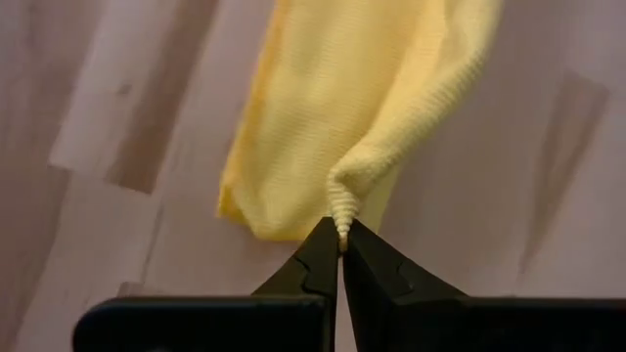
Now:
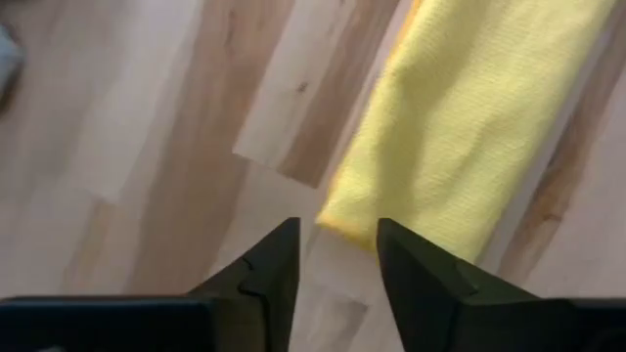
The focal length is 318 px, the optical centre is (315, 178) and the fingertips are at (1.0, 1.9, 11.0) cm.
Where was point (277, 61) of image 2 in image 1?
[93, 63]
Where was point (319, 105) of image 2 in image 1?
[144, 107]
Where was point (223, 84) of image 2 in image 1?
[28, 88]
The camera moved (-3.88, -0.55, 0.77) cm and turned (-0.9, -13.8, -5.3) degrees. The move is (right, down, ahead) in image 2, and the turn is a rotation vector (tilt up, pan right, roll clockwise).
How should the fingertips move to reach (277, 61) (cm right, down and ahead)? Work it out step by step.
Same point in image 1: (93, 63)
Lens distortion: small
Corrected for the turn = (93, 63) rotated by (0.9, 13.8, 5.3) degrees = (201, 57)
Disparity in x = 201 − 277 = -76 px
Pixels from centre = 201 − 315 = -114 px
Depth = (focal length × move right − pixels from centre × move ahead) ÷ disparity = (318 × (-3.88) − (-114) × 0.77) ÷ (-76) = (-1233.84 − (-87.78)) ÷ (-76) = -1146.06 ÷ (-76) = 15.1 cm
Right of the camera = (x − centre x) × depth ÷ focal length = (277 − 315) × 15.1 ÷ 318 = -1.8 cm
Down from the camera = (y − centre y) × depth ÷ focal length = (61 − 178) × 15.1 ÷ 318 = -5.6 cm
Offset = (right, down, depth) − fingertips = (-1.8, -5.6, 15.1) − (1.0, 1.9, 11.0) = (-2.8, -7.5, 4.1) cm
Between the fingers? no
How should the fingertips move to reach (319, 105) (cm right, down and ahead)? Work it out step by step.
Same point in image 1: (144, 107)
Lens distortion: small
Corrected for the turn = (144, 107) rotated by (0.9, 13.8, 5.3) degrees = (239, 97)
Disparity in x = 239 − 319 = -80 px
Pixels from centre = 239 − 315 = -76 px
Depth = (focal length × move right − pixels from centre × move ahead) ÷ disparity = (318 × (-3.88) − (-76) × 0.77) ÷ (-80) = (-1233.84 − (-58.52)) ÷ (-80) = -1175.32 ÷ (-80) = 14.7 cm
Right of the camera = (x − centre x) × depth ÷ focal length = (319 − 315) × 14.7 ÷ 318 = 0.2 cm
Down from the camera = (y − centre y) × depth ÷ focal length = (105 − 178) × 14.7 ÷ 318 = -3.4 cm
Offset = (right, down, depth) − fingertips = (0.2, -3.4, 14.7) − (1.0, 1.9, 11.0) = (-0.8, -5.3, 3.7) cm
Between the fingers? no
